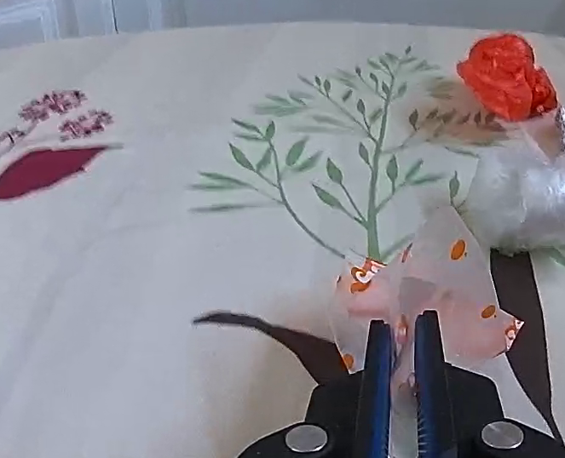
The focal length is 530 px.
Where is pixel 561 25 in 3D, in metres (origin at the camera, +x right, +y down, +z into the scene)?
(0.440, -0.336, 0.713)

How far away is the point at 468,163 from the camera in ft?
0.81

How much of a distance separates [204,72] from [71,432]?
0.29 meters

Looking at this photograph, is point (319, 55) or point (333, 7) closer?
point (319, 55)

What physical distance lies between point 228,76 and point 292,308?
0.773 feet

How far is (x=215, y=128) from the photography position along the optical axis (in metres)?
0.30

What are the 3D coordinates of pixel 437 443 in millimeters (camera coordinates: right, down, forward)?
(23, 34, 75)

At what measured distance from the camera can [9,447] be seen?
139 millimetres

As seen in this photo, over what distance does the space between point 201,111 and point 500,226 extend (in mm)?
203

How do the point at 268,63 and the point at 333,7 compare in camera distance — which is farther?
the point at 333,7

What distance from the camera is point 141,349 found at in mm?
169

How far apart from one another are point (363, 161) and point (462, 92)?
11.6cm

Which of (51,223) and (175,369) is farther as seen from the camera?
(51,223)

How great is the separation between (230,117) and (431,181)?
0.434 ft

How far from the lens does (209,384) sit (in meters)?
0.16

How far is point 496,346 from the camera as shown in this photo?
5.43 inches

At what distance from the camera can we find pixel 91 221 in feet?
0.76

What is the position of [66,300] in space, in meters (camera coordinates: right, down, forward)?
(-0.086, 0.028, 0.192)

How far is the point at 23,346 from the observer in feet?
0.57

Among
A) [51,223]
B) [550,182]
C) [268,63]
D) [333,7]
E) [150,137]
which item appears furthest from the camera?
[333,7]

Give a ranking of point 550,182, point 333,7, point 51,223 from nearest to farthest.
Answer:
point 550,182 → point 51,223 → point 333,7

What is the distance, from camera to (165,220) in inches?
8.96

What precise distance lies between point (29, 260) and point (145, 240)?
5.6cm
